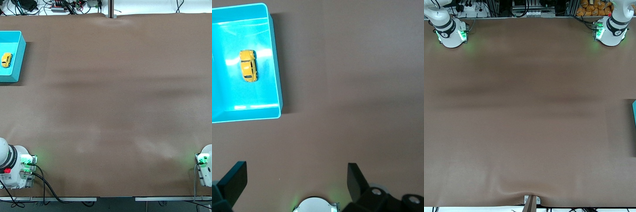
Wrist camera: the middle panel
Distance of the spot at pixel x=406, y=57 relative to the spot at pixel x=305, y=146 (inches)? 18.7 inches
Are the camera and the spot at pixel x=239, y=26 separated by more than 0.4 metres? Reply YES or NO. YES
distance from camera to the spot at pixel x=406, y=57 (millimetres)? 589 millimetres
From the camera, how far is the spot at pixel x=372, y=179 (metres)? 0.702 metres
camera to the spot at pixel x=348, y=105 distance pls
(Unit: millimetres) 623 millimetres
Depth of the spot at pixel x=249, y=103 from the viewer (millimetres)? 612 millimetres
